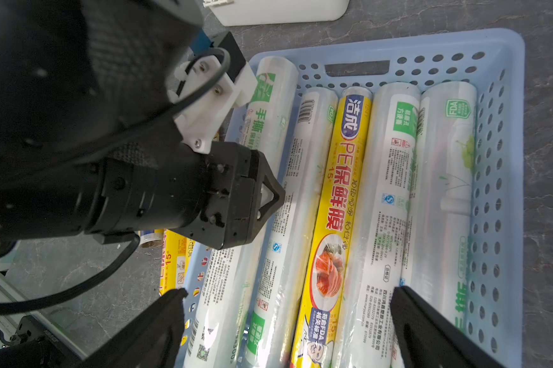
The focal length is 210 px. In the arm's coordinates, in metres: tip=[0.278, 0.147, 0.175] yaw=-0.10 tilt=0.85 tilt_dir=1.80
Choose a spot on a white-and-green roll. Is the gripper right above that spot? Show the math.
White-and-green roll: pixel (269, 115)
Where the gripper would land: (332, 282)
Gap right in the picture: about -0.049 m
Gap up in the picture: about 0.158 m
Picture right, in the arm's axes = (cos(yaw), sin(yaw)) = (cos(-0.10), sin(-0.10)) = (0.995, -0.100)
Picture up, in the arm's axes = (-sin(yaw), cos(yaw)) = (0.100, 0.995)
Move = gap right * picture right + gap up * picture up = -0.049 * (0.995, -0.100) + 0.158 * (0.100, 0.995) = (-0.033, 0.162) m
New position = tip + move = (0.278, 0.147) + (-0.033, 0.162) = (0.245, 0.309) m
Length of the move = sqrt((-0.033)^2 + 0.162^2) = 0.165 m
Lined up (within 0.02 m)? 0.165 >= 0.02, so no
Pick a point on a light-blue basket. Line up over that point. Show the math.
Light-blue basket: pixel (507, 165)
Where the gripper would land: (332, 282)
Gap right in the picture: about 0.137 m
Gap up in the picture: about 0.080 m
Picture right, in the arm's axes = (cos(yaw), sin(yaw)) = (cos(-0.10), sin(-0.10)) = (0.995, -0.100)
Picture up, in the arm's axes = (-sin(yaw), cos(yaw)) = (0.100, 0.995)
Move = gap right * picture right + gap up * picture up = 0.137 * (0.995, -0.100) + 0.080 * (0.100, 0.995) = (0.144, 0.066) m
New position = tip + move = (0.278, 0.147) + (0.144, 0.066) = (0.422, 0.213) m
Length of the move = sqrt(0.144^2 + 0.066^2) = 0.158 m
Lined up before moving (within 0.02 m)? 0.158 >= 0.02, so no
